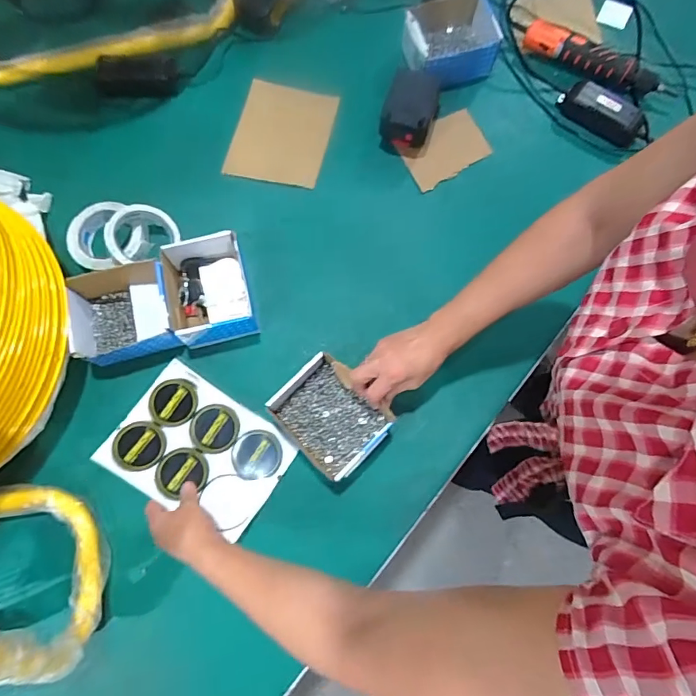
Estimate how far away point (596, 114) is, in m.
0.698
